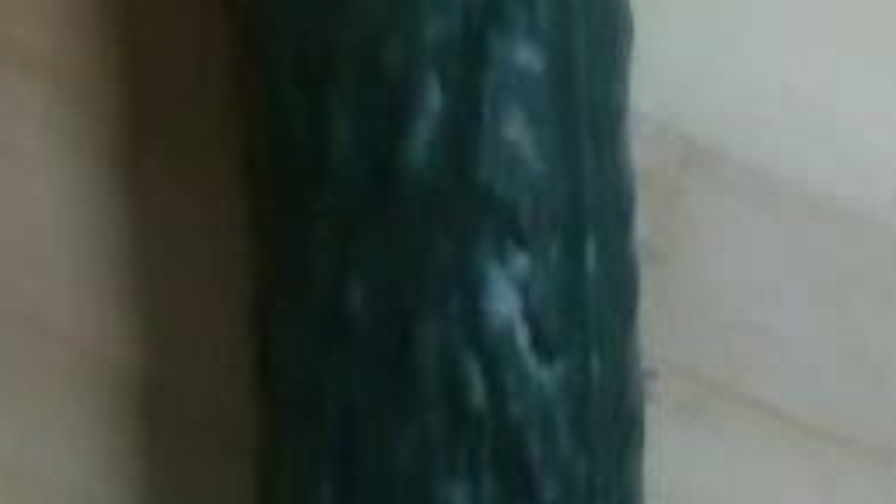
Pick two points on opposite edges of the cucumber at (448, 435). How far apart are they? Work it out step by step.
Physical size ≈ 3.6 cm
Edges: (263, 448), (640, 423)
Apparent size = √((640 - 263)² + (448 - 423)²) = 378 px
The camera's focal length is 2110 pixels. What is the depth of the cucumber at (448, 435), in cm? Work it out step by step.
Distance from the camera = focal length × physical size / apparent size = 2110 × 3.6 / 378 = 20.1 cm
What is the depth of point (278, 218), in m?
0.204
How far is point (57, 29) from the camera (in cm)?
23.2
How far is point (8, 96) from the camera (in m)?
0.231
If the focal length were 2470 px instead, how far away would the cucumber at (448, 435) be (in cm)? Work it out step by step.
Distance from the camera = focal length × physical size / apparent size = 2470 × 3.6 / 378 = 23.5 cm
